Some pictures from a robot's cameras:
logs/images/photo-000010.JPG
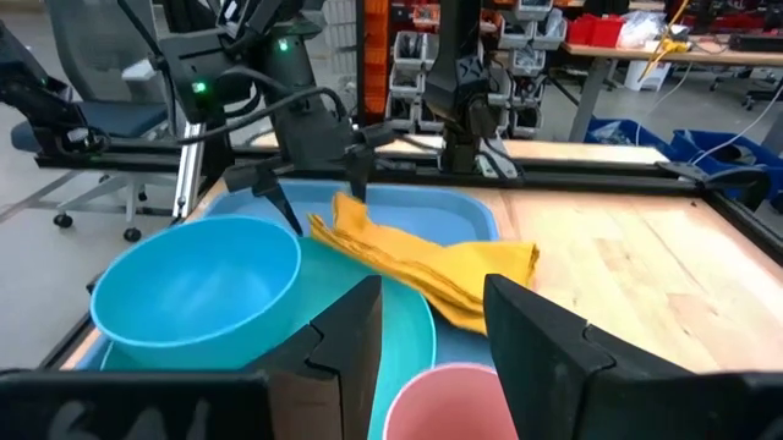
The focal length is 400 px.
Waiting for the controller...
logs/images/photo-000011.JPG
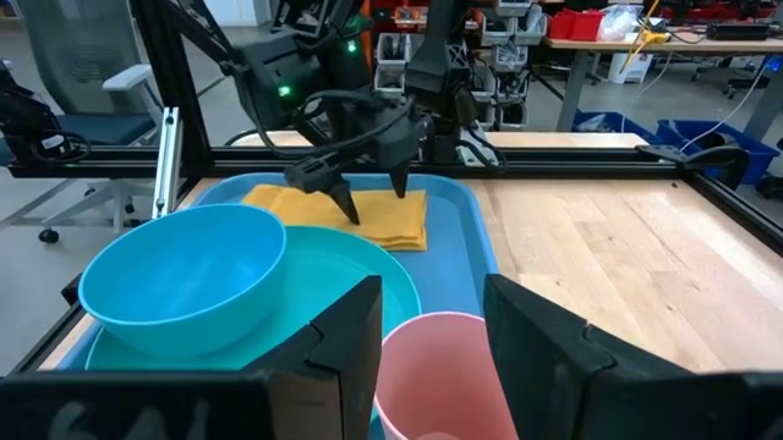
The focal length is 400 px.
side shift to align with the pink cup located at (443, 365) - Right: 0.019 m.
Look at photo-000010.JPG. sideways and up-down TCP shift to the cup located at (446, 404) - Right: 0.019 m, then down: 0.116 m.
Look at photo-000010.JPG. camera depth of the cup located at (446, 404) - 0.219 m.
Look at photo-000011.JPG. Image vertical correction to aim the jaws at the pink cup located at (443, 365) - Down.
